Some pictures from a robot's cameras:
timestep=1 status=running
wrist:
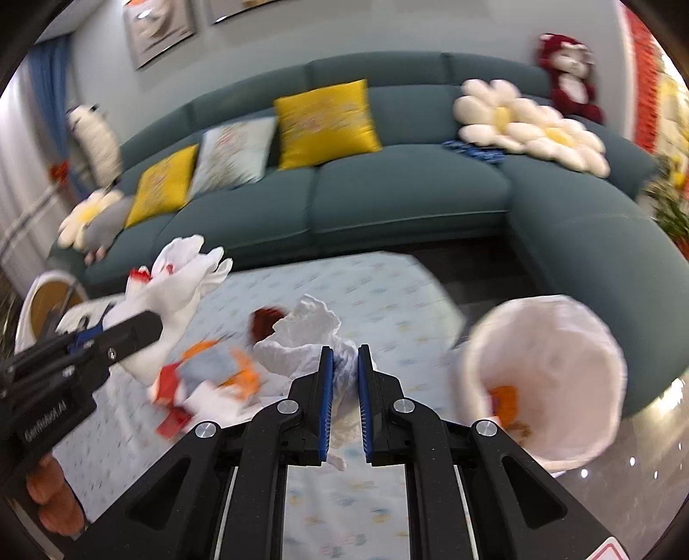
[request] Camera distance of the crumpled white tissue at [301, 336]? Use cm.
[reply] 15.1 cm
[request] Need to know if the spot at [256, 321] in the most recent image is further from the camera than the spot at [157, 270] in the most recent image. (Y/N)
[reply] Y
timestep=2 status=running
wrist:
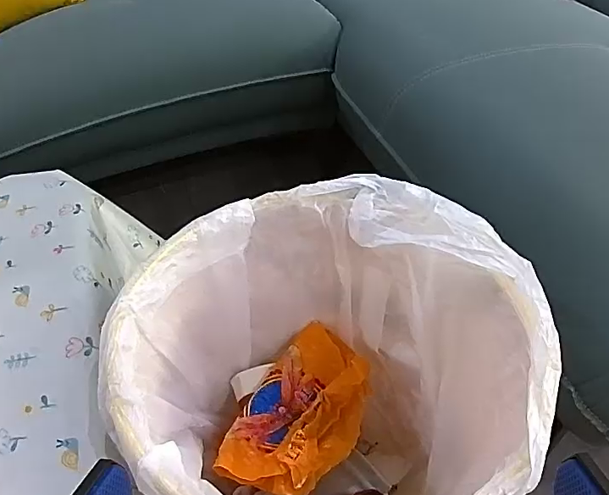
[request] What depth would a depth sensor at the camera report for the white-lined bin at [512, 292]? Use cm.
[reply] 30.0 cm
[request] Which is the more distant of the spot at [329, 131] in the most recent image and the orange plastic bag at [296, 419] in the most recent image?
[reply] the spot at [329, 131] in the most recent image
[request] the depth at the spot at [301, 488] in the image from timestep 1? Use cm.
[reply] 23.9 cm
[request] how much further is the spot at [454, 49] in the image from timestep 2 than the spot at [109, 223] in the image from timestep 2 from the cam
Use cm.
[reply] 26.1 cm
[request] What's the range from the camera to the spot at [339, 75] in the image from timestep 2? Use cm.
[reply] 85.7 cm
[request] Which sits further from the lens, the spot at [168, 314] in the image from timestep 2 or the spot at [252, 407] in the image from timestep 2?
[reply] the spot at [252, 407] in the image from timestep 2
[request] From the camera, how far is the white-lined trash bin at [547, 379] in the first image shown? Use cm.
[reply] 35.3 cm
